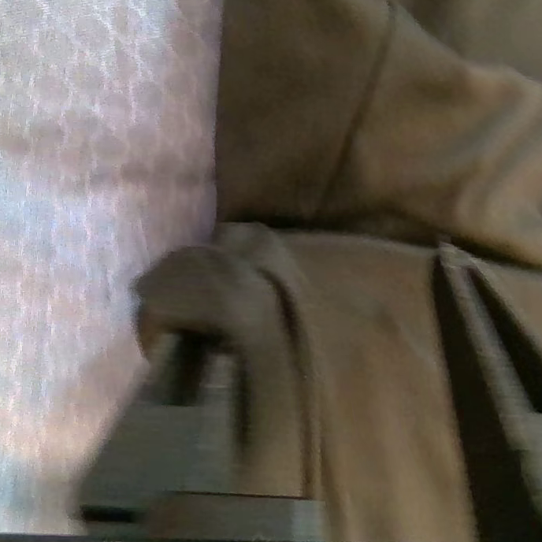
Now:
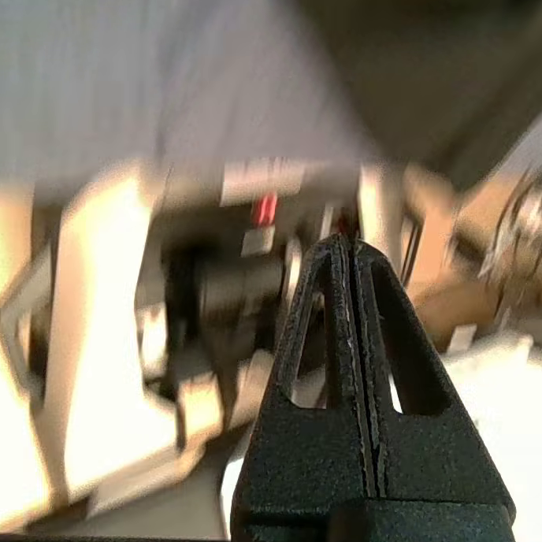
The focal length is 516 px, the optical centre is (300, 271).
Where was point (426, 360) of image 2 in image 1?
on the gripper
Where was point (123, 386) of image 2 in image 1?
out of view
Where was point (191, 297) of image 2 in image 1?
out of view
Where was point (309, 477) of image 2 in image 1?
on the gripper
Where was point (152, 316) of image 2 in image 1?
out of view
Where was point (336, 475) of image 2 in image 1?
on the gripper
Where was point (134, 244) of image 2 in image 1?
out of view
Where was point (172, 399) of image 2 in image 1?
out of view
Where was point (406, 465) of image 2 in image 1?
on the gripper
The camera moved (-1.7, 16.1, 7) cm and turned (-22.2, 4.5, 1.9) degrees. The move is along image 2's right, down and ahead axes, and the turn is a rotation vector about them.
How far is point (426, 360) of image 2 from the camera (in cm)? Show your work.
Same point in image 1: it moves with the camera, so can't triangulate
Estimated depth ≈ 9.2 cm
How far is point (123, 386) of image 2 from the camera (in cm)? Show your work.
Same point in image 1: out of view, so can't triangulate
Estimated depth ≈ 56.2 cm
